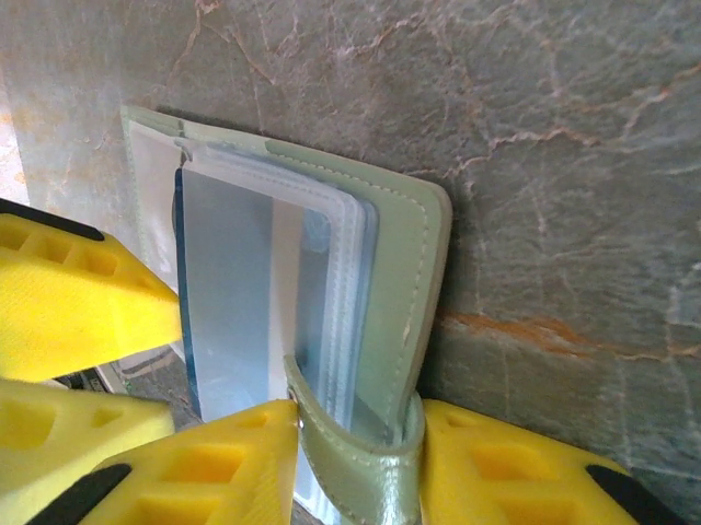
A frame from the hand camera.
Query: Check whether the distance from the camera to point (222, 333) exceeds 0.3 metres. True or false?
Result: False.
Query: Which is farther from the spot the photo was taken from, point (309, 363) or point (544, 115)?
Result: I think point (309, 363).
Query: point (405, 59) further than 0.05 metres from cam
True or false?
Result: True.
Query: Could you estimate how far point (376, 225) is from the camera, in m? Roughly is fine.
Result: Estimated at 0.08 metres.
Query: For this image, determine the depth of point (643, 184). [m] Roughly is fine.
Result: Depth: 0.06 metres.
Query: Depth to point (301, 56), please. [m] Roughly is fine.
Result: About 0.10 metres from the camera.
